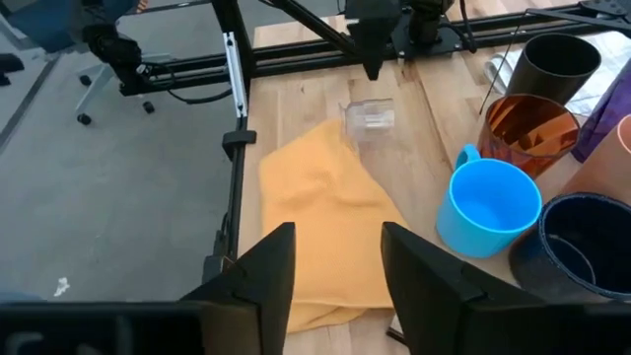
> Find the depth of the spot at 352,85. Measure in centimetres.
62.7 centimetres
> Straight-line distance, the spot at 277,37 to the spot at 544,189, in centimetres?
60.6 centimetres
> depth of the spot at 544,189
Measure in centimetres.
42.2 centimetres
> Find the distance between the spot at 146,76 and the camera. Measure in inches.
27.0 inches
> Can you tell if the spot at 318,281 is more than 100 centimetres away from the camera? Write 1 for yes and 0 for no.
0
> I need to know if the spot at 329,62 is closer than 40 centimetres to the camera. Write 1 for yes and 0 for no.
0
